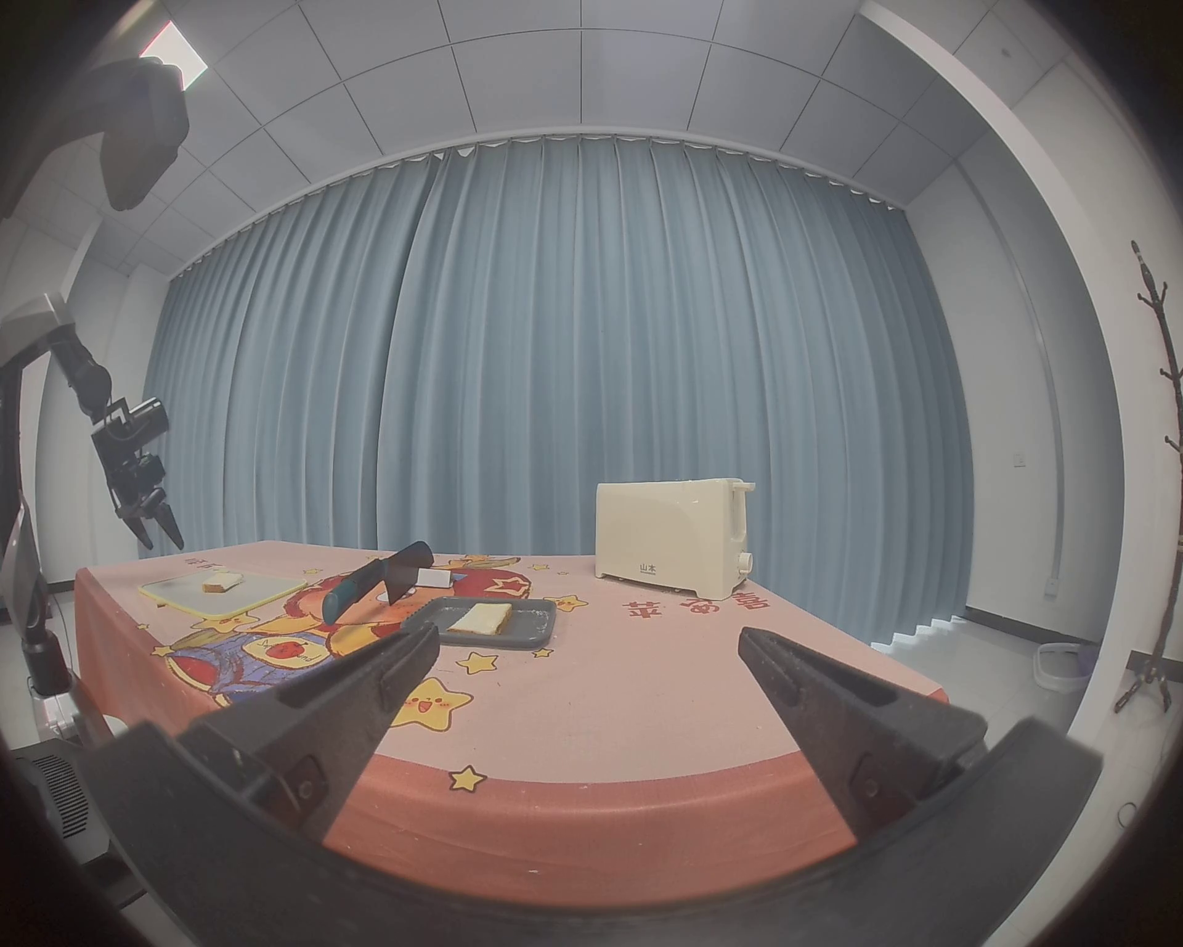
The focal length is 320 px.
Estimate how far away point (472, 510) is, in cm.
119.9
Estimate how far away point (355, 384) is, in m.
1.204
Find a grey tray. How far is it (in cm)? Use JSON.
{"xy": [532, 613], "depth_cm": 36.7}
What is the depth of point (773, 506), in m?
1.219
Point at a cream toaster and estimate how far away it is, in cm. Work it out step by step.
Position in the image: (675, 534)
Edge pixels: (673, 587), (675, 481)
Size in pixels = √((675 − 673)² + (587 − 481)²) = 106 px
Physical size ≈ 15.0 cm
Depth = focal length × physical size / size in pixels = 320 × 15.0 / 106 = 45.3 cm
